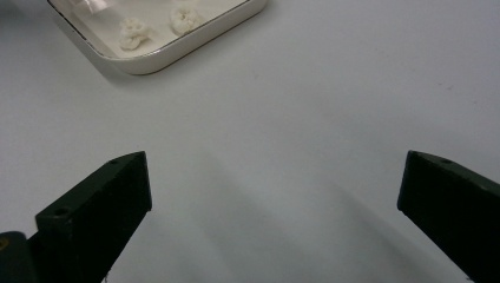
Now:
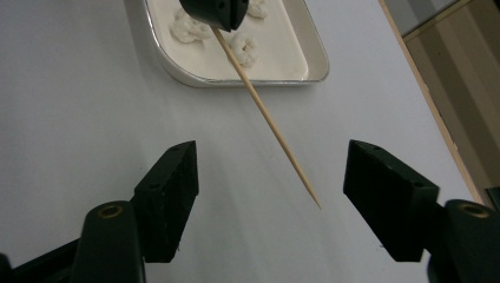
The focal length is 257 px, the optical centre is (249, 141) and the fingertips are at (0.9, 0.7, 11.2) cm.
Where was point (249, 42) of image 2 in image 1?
[183, 11]
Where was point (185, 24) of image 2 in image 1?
[124, 33]
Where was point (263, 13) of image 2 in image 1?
out of view
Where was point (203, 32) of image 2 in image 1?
[140, 29]
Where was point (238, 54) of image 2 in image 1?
[180, 25]
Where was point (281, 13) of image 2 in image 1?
out of view
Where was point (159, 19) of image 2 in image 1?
[106, 42]
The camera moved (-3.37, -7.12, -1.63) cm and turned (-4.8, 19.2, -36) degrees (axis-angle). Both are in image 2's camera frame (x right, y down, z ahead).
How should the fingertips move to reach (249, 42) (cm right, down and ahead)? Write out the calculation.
Match in image 1: (183, 11)
Lens distortion: small
With the camera's turn undone = (183, 11) rotated by (4.8, -19.2, 36) degrees = (196, -75)
Shift in y = -75 − 42 = -117 px
Pixels from centre = -75 − 141 = -216 px
Depth = (focal length × move down − pixels from centre × move ahead) / shift = (257 × (-7.12) − (-216) × (-1.63)) / (-117) = (-1829.84 − 352.08) / (-117) = -2181.92 / (-117) = 18.6 cm
Right of the camera = (x − centre x) × depth / focal length = (249 − 249) × 18.6 / 257 = 0.0 cm
Down from the camera = (y − centre y) × depth / focal length = (42 − 141) × 18.6 / 257 = -7.2 cm
From the fingertips = (right, down, depth) − fingertips = (0.0, -7.2, 18.6) − (0.9, 0.7, 11.2) = (-0.9, -7.9, 7.4) cm
If I closed now, would that point be between the fingertips? no
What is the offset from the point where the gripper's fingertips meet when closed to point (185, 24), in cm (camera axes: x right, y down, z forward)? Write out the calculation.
Match in image 1: (124, 33)
Lens distortion: small
With the camera's turn undone = (124, 33) rotated by (4.8, -19.2, 36) degrees = (118, -116)
Shift in y = -116 − 24 = -140 px
Pixels from centre = -116 − 141 = -257 px
Depth = (focal length × move down − pixels from centre × move ahead) / shift = (257 × (-7.12) − (-257) × (-1.63)) / (-140) = (-1829.84 − 418.91) / (-140) = -2248.75 / (-140) = 16.1 cm
Right of the camera = (x − centre x) × depth / focal length = (185 − 249) × 16.1 / 257 = -4.0 cm
Down from the camera = (y − centre y) × depth / focal length = (24 − 141) × 16.1 / 257 = -7.3 cm
From the fingertips = (right, down, depth) − fingertips = (-4.0, -7.3, 16.1) − (0.9, 0.7, 11.2) = (-4.9, -8.0, 4.9) cm
If I closed now, would that point be between the fingertips? no
